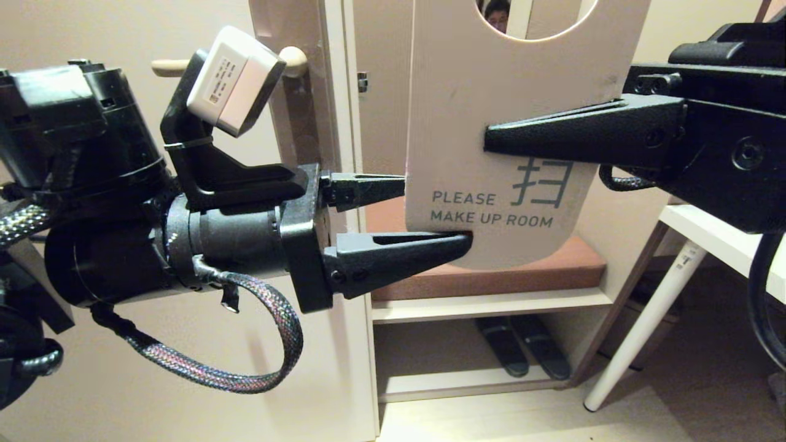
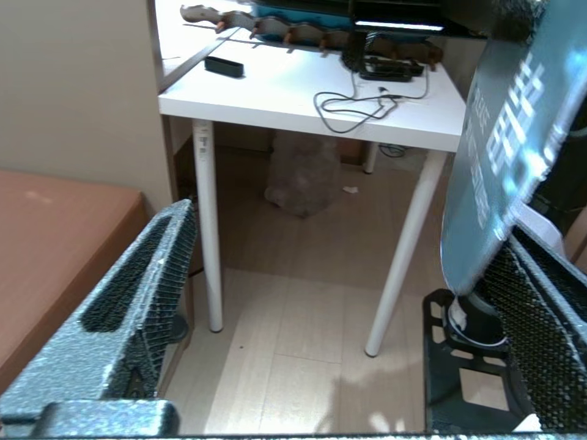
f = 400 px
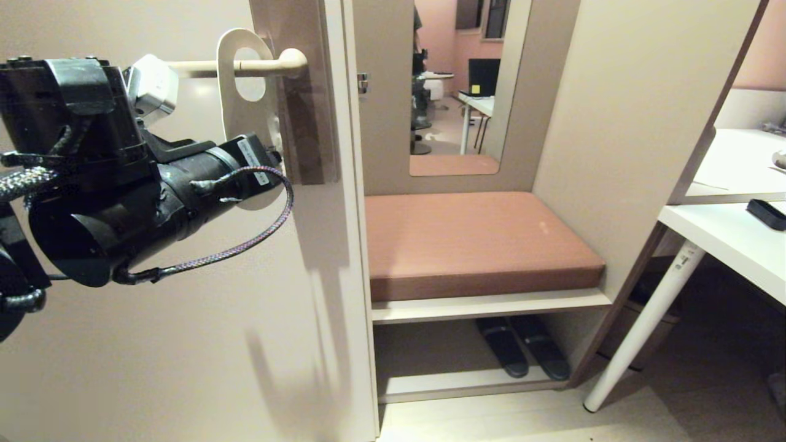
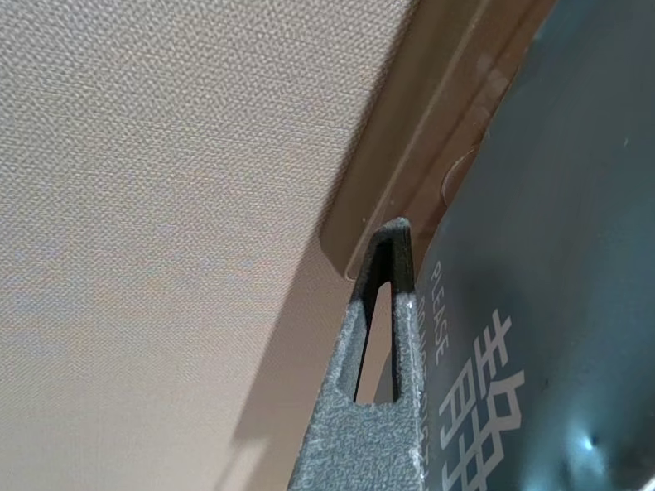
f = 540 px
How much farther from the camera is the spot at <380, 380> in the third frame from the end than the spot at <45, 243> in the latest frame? 0.93 m
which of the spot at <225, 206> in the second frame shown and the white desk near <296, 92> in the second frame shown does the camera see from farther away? the spot at <225, 206> in the second frame shown
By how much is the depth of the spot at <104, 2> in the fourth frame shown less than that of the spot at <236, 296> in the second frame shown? 1.16 m
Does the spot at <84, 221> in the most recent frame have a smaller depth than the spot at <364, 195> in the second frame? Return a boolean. true
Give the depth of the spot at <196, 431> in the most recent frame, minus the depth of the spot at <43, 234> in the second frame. -0.41 m
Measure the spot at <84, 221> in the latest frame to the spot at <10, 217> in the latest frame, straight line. 0.02 m
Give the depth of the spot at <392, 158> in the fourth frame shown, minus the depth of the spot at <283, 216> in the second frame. -1.48 m
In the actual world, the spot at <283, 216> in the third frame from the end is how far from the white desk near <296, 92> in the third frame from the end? 0.89 m
